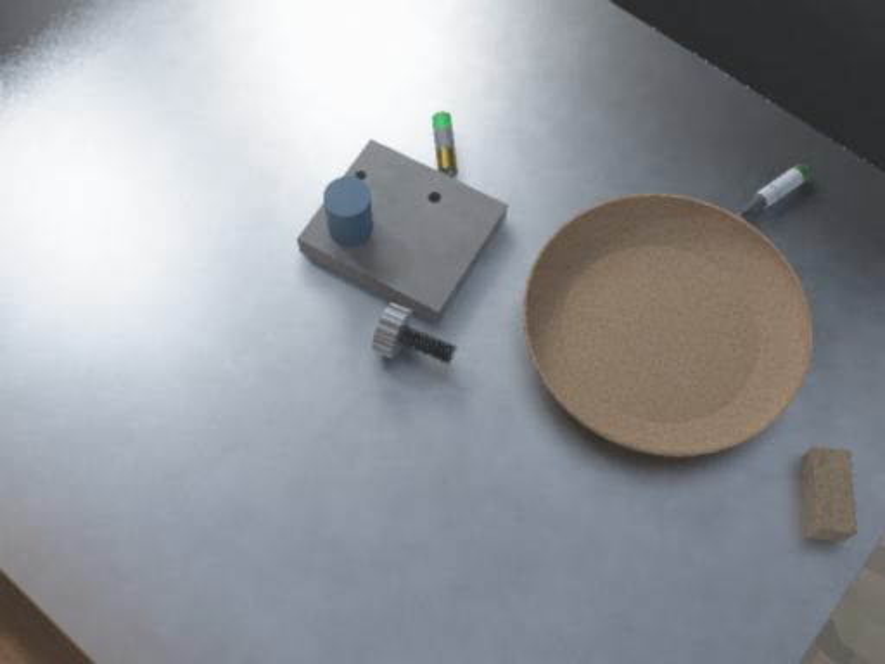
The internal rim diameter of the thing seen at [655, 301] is 10.3 inches.
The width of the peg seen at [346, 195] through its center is 1.7 inches.
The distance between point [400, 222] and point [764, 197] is 14.4 inches.
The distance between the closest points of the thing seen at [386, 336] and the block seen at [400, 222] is 0.5 inches.
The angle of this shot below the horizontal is 65 degrees.
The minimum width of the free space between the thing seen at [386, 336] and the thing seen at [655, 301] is 2.4 inches.
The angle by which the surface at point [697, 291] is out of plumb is 90 degrees.
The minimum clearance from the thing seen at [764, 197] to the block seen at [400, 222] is 8.9 inches.
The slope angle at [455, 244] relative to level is 0 degrees.
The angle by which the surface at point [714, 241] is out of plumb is 63 degrees.
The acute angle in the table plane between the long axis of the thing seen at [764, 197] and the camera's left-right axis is 36 degrees.
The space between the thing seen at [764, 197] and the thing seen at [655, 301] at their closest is 0.8 inches.
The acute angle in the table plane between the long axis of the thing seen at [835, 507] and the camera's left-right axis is 85 degrees.
